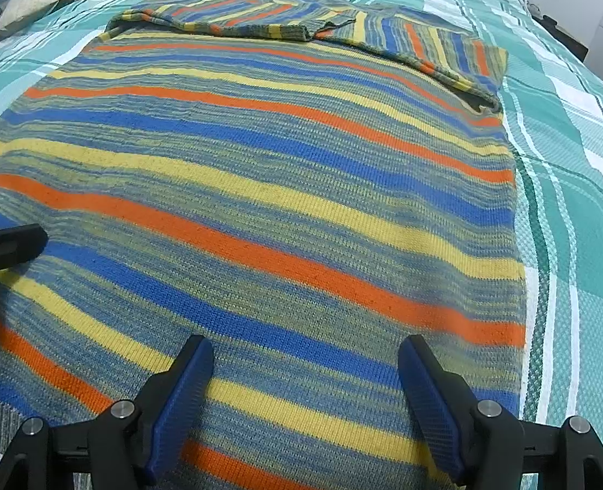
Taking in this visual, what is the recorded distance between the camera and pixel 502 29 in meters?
0.40

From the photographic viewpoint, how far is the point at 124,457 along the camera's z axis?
0.05 meters

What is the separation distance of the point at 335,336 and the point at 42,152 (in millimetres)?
180

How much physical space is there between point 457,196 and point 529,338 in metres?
0.07

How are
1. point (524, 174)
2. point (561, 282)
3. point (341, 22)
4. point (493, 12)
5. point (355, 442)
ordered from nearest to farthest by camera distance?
1. point (355, 442)
2. point (561, 282)
3. point (524, 174)
4. point (341, 22)
5. point (493, 12)

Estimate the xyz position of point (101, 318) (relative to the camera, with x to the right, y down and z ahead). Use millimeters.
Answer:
(-69, 25, 99)

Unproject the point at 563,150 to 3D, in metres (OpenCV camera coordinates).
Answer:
(0.198, -0.073, 0.189)

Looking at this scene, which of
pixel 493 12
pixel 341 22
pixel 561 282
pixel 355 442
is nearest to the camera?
pixel 355 442

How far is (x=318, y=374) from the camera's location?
0.10 metres

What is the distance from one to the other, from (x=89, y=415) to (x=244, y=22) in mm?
301

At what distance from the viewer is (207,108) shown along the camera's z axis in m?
0.16

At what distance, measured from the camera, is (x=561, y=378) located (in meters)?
0.10

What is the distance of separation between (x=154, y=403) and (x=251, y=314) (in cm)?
4.3

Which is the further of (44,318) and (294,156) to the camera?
(294,156)

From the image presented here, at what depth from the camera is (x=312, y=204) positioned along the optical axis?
0.13 metres

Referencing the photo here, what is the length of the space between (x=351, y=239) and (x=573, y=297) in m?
0.11

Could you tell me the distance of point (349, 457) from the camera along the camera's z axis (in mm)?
83

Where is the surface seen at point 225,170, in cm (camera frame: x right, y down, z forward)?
(-3.2, -3.1, 13.5)

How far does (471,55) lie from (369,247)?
266 millimetres

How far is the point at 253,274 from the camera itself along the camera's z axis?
4.40 inches

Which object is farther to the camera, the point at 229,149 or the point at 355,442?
the point at 229,149

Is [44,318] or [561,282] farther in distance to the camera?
[561,282]

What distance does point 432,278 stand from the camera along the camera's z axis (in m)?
0.11
